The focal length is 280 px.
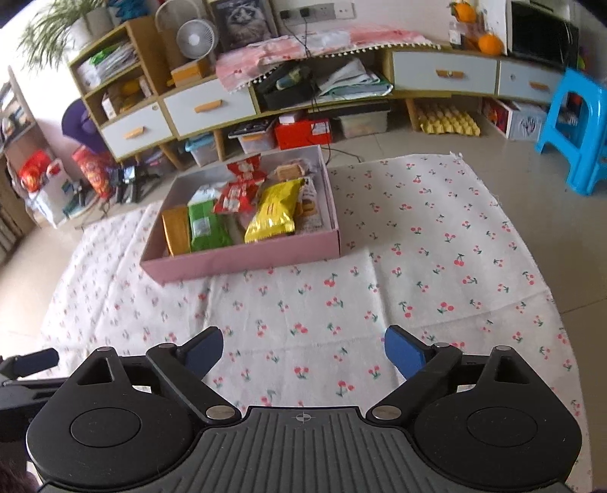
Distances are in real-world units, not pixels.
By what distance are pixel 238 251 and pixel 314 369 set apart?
0.500 ft

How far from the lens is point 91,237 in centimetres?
48.2

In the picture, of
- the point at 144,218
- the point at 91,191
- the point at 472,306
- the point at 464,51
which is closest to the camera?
the point at 472,306

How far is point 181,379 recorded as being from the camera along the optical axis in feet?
0.228

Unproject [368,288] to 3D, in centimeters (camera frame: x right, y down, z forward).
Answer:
(6.7, 2.8, 29.6)

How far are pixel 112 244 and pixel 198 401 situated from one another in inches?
20.35

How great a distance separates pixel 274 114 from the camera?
3.547ft

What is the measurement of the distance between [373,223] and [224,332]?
22.4 cm

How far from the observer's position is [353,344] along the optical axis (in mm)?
260

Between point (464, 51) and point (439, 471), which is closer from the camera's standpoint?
point (439, 471)

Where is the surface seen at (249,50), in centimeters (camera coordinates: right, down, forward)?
(-21.4, -82.8, 86.6)

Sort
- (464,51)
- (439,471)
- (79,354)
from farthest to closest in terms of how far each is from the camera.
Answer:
(464,51) → (79,354) → (439,471)

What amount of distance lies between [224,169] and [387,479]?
472 mm

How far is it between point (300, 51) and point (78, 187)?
58.91 inches

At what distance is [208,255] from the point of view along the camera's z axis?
0.313 m

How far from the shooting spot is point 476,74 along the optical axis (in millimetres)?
795

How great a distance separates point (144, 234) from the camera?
0.437m

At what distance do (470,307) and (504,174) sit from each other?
0.910 m

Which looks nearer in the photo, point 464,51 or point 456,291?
point 456,291

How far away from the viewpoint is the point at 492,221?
30.5cm

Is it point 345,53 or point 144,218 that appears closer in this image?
point 144,218

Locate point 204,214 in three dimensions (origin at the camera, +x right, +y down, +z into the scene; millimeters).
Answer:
(-131, -63, 352)

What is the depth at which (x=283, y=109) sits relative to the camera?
39.41 inches
